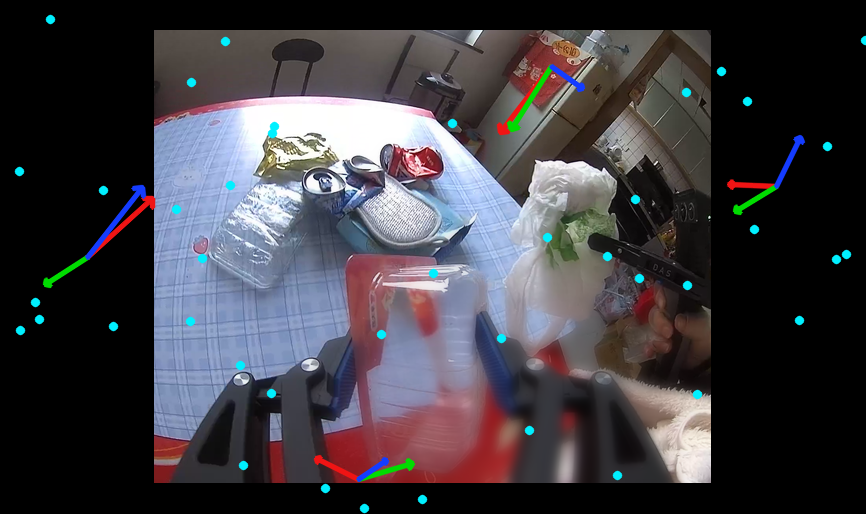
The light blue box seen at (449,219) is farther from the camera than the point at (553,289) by 5.1 inches.
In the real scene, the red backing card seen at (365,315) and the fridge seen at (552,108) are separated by 65.4 inches, point to point.
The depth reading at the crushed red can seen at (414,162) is 15.6 inches.
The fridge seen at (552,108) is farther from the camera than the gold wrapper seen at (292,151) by 35.6 inches.
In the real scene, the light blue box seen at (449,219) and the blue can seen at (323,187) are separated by 7.1 inches, point to point.
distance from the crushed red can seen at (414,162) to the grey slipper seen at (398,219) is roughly 6.3 inches
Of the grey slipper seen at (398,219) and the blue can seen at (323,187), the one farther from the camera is the grey slipper.
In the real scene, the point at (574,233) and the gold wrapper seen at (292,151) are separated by 14.7 inches, point to point.
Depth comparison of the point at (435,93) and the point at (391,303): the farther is the point at (435,93).
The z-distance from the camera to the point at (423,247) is 11.2 inches.
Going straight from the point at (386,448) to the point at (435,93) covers 52.7 inches.
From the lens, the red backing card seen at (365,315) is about 3.8 inches away.
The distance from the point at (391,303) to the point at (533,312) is 12.8 inches.
